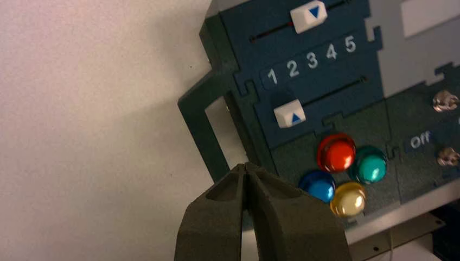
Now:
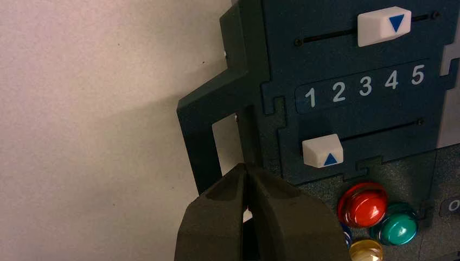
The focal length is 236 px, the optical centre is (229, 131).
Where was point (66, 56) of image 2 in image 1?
[81, 67]
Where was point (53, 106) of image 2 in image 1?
[70, 109]
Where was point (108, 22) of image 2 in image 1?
[114, 39]
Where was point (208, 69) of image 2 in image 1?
[195, 72]
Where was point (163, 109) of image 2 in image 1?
[160, 107]
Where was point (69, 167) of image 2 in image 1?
[83, 160]
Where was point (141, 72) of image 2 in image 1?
[141, 77]
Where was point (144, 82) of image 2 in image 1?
[143, 85]
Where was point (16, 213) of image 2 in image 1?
[39, 203]
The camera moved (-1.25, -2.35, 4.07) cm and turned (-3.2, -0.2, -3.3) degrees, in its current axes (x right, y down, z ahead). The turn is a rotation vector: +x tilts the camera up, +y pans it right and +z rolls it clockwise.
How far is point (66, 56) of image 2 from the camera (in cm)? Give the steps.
In image 1: (81, 67)
Lens distortion: small
Without the rotation = (81, 67) rotated by (3.2, 0.2, 3.3) degrees = (84, 44)
Disparity in x = 84 - 66 = 18 px
Pixels from centre = 84 - 229 = -145 px
Depth = (focal length * move right - pixels from centre * move ahead) / disparity = (236 * (-1.25) - (-145) * 4.07) / 18 = (-295 - (-590.15)) / 18 = 295.15 / 18 = 16.4 cm
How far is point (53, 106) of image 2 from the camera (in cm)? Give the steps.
In image 1: (70, 109)
Lens distortion: small
Without the rotation = (70, 109) rotated by (3.2, 0.2, 3.3) degrees = (72, 87)
Disparity in x = 72 - 53 = 19 px
Pixels from centre = 72 - 229 = -157 px
Depth = (focal length * move right - pixels from centre * move ahead) / disparity = (236 * (-1.25) - (-157) * 4.07) / 19 = (-295 - (-638.99)) / 19 = 343.99 / 19 = 18.1 cm
